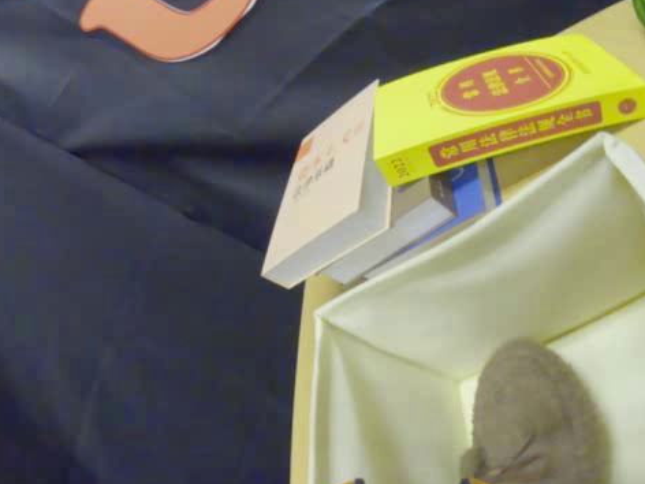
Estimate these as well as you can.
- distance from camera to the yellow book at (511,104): 34.8 centimeters
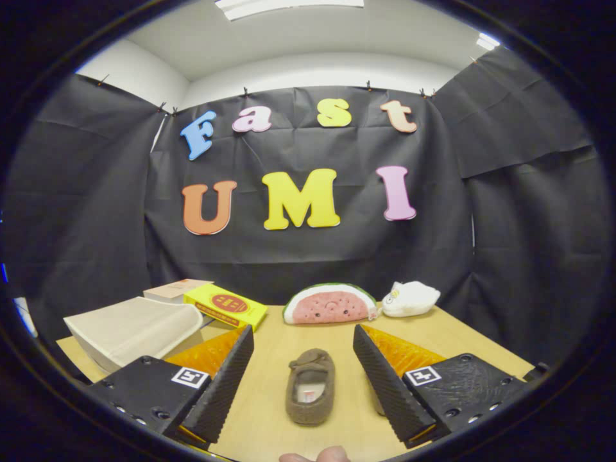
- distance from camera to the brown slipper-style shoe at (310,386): 27.3 centimeters
